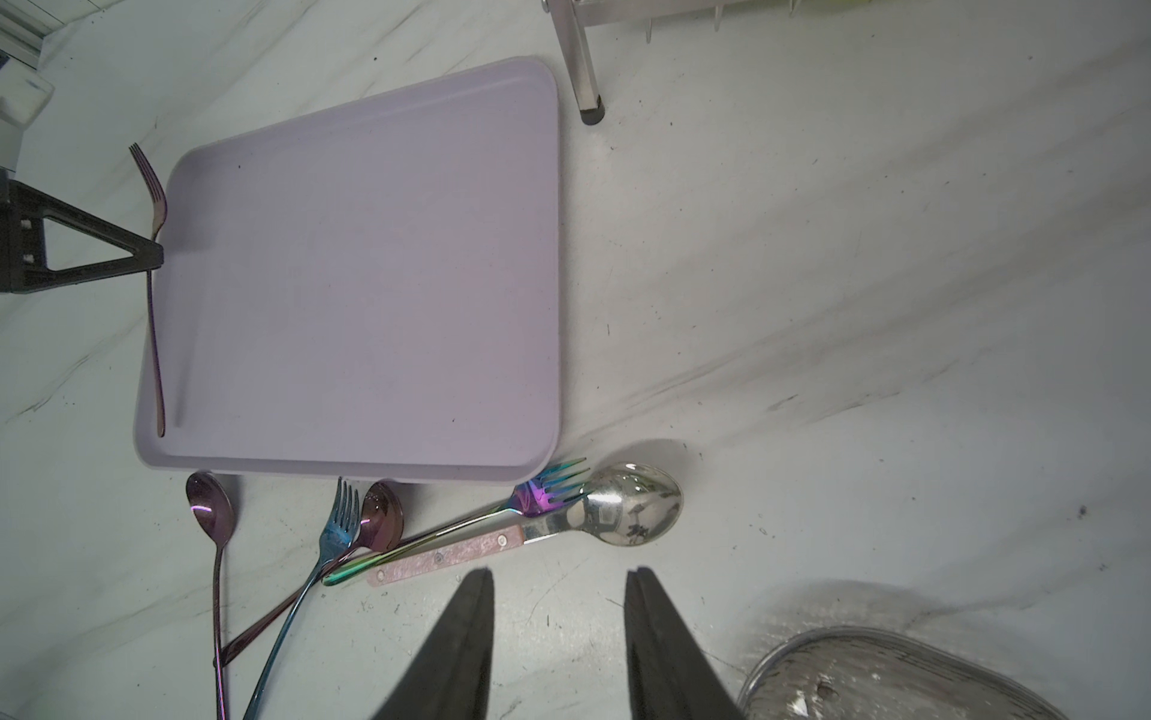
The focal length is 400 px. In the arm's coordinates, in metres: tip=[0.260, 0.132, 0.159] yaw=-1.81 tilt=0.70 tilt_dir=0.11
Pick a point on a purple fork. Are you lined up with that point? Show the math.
Purple fork: pixel (549, 491)
Spot straight below the gripper: (630, 511)
Offset right in the image ≈ -0.050 m
Offset up in the image ≈ 0.005 m
Image right, in the arm's axes = (cos(yaw), sin(yaw)) = (cos(-1.81), sin(-1.81)) = (-0.237, -0.972)
Image up, in the arm's axes = (-sin(yaw), cos(yaw)) = (0.972, -0.237)
Move = offset right × image right + offset up × image up = -0.050 × (-0.237, -0.972) + 0.005 × (0.972, -0.237) = (0.017, 0.047) m
Goal = tip + move = (0.260, 0.132) + (0.017, 0.047) = (0.277, 0.179) m
Distance to move = √(0.017² + 0.047²) = 0.050 m
Lined up (within 0.02 m)? 0.050 ≥ 0.02, so no
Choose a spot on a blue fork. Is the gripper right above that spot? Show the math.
Blue fork: pixel (337, 536)
Spot straight below the gripper: (630, 511)
Offset right in the image ≈ -0.201 m
Offset up in the image ≈ -0.028 m
Image right, in the arm's axes = (cos(yaw), sin(yaw)) = (cos(-1.81), sin(-1.81)) = (-0.237, -0.972)
Image up, in the arm's axes = (-sin(yaw), cos(yaw)) = (0.972, -0.237)
Move = offset right × image right + offset up × image up = -0.201 × (-0.237, -0.972) + (-0.028) × (0.972, -0.237) = (0.020, 0.202) m
Goal = tip + move = (0.260, 0.132) + (0.020, 0.202) = (0.280, 0.334) m
Distance to move = √(0.020² + 0.202²) = 0.203 m
Lined up (within 0.02 m)? 0.203 ≥ 0.02, so no
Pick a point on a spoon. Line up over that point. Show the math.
Spoon: pixel (210, 501)
Spot straight below the gripper: (630, 511)
Offset right in the image ≈ -0.320 m
Offset up in the image ≈ -0.012 m, ignoring height (the point only appears above the landing spot because of the viewpoint)
Image right, in the arm's axes = (cos(yaw), sin(yaw)) = (cos(-1.81), sin(-1.81)) = (-0.237, -0.972)
Image up, in the arm's axes = (-sin(yaw), cos(yaw)) = (0.972, -0.237)
Move = offset right × image right + offset up × image up = -0.320 × (-0.237, -0.972) + (-0.012) × (0.972, -0.237) = (0.064, 0.314) m
Goal = tip + move = (0.260, 0.132) + (0.064, 0.314) = (0.324, 0.446) m
Distance to move = √(0.064² + 0.314²) = 0.320 m
Lined up already (within 0.02 m)? 0.320 ≥ 0.02, so no
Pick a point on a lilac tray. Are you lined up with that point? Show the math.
Lilac tray: pixel (357, 278)
Spot straight below the gripper: (630, 511)
Offset right in the image ≈ -0.204 m
Offset up in the image ≈ 0.144 m
Image right, in the arm's axes = (cos(yaw), sin(yaw)) = (cos(-1.81), sin(-1.81)) = (-0.237, -0.972)
Image up, in the arm's axes = (-sin(yaw), cos(yaw)) = (0.972, -0.237)
Move = offset right × image right + offset up × image up = -0.204 × (-0.237, -0.972) + 0.144 × (0.972, -0.237) = (0.188, 0.164) m
Goal = tip + move = (0.260, 0.132) + (0.188, 0.164) = (0.448, 0.296) m
Distance to move = √(0.188² + 0.164²) = 0.249 m
Lined up (within 0.02 m)? 0.249 ≥ 0.02, so no
